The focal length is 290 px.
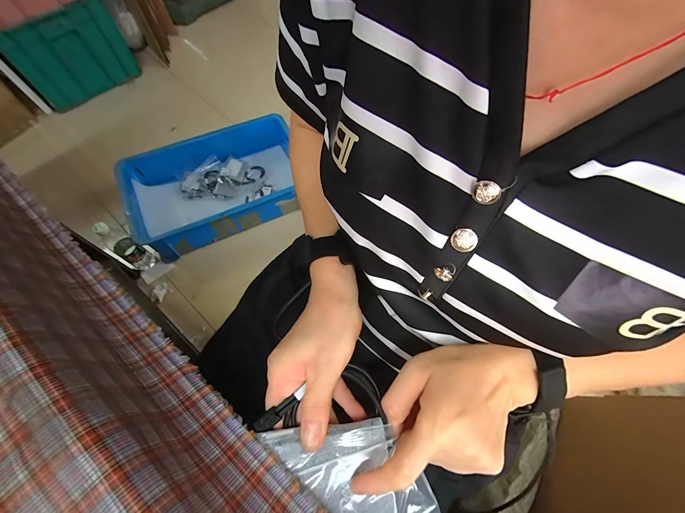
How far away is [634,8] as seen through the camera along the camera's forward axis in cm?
11.2

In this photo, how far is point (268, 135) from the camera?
118.1 cm

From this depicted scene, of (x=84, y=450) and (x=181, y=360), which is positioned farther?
(x=181, y=360)

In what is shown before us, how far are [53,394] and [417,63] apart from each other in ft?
0.85

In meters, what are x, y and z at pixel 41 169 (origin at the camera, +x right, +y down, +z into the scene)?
(-1.168, -0.339, 1.132)

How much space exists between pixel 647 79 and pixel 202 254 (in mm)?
1061

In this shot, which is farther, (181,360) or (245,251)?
(245,251)

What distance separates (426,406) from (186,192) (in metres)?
1.14

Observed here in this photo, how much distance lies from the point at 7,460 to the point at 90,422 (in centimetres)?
3.2

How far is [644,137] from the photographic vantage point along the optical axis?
125 millimetres

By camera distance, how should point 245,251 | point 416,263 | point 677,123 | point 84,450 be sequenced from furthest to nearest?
point 245,251
point 416,263
point 84,450
point 677,123

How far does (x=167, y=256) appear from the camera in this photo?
0.94m

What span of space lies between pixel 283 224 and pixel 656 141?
99.4cm

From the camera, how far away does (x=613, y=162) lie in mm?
134

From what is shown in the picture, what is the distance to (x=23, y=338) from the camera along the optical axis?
0.16m

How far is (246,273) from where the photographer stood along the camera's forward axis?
99.1 centimetres

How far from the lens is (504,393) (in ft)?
0.72

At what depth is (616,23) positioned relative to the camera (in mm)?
116

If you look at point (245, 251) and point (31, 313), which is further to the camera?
point (245, 251)

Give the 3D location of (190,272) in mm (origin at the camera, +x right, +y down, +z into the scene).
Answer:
(-496, 53, 950)

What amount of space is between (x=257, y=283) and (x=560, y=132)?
365 millimetres

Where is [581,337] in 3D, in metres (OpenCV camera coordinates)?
(0.146, 0.049, 0.178)

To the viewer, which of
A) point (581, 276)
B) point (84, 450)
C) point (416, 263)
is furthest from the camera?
point (416, 263)
